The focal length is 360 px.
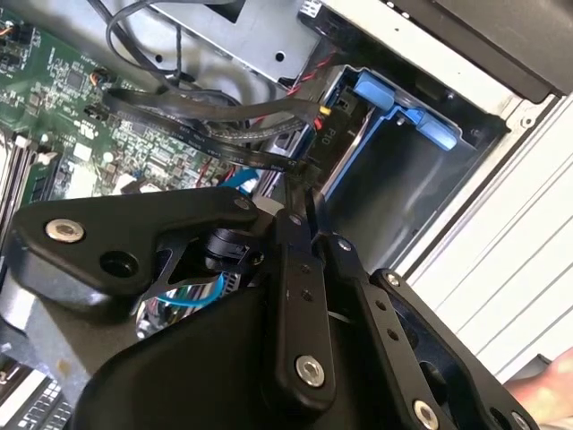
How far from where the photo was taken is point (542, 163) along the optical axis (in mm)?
299

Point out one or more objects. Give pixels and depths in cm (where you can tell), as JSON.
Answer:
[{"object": "blue carrier", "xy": [394, 107]}, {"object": "connector", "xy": [324, 125], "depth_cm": 15.1}]

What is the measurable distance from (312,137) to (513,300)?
0.314 meters

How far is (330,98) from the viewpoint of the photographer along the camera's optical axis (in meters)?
0.149

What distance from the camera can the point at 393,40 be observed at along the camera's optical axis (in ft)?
0.411

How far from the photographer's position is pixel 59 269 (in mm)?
64

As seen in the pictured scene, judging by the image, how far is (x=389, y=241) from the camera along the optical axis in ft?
0.613

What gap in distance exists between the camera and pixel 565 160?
0.973 ft

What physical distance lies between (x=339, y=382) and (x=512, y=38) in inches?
5.05

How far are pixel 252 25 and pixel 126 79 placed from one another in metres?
0.146

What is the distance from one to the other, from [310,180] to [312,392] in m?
0.113

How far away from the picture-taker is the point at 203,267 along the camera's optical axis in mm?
107

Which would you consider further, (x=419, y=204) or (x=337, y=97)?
(x=419, y=204)

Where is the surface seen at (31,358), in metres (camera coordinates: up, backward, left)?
(-0.029, -0.070, 0.051)

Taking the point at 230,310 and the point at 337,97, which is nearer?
the point at 230,310

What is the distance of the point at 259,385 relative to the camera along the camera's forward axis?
6.7cm

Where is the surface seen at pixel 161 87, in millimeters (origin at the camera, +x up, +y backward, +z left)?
(102, -286, 100)

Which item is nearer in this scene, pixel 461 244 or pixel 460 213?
pixel 460 213
